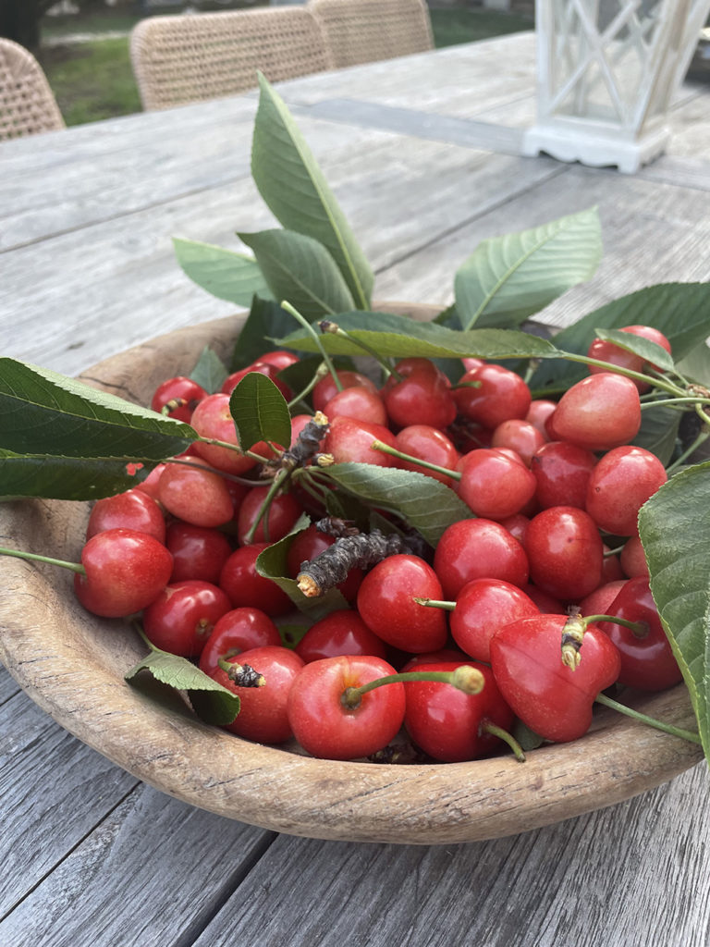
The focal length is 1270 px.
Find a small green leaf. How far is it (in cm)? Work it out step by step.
Position in the image: (421, 338)
Edges: (281, 338), (559, 352)
Span in pixels = √((559 - 281)² + (352 - 338)²) = 278 px
Physical span ≈ 7.2 cm
Distance = focal length · physical span / span in pixels = 1270 · 7.2 / 278 = 32.9 cm
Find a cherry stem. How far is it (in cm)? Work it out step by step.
Position in the image: (451, 677)
Edges: (342, 694), (482, 675)
Span in pixels = √((482 - 342)² + (694 - 675)²) = 141 px
Physical span ≈ 2.7 cm
Distance = focal length · physical span / span in pixels = 1270 · 2.7 / 141 = 24.3 cm
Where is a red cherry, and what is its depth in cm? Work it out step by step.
Position in the image: (550, 676)
Edges: (498, 631), (592, 707)
Span in pixels = √((592 - 498)² + (707 - 631)²) = 121 px
Physical span ≈ 2.6 cm
Distance = focal length · physical span / span in pixels = 1270 · 2.6 / 121 = 27.3 cm
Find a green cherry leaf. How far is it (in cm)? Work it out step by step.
Position in the image: (303, 191)
Edges: (260, 74), (367, 305)
Span in pixels = √((367 - 260)² + (305 - 74)²) = 255 px
Physical span ≈ 7.8 cm
Distance = focal length · physical span / span in pixels = 1270 · 7.8 / 255 = 38.8 cm
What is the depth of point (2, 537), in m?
0.302
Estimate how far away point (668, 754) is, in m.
0.256
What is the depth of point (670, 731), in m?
0.259
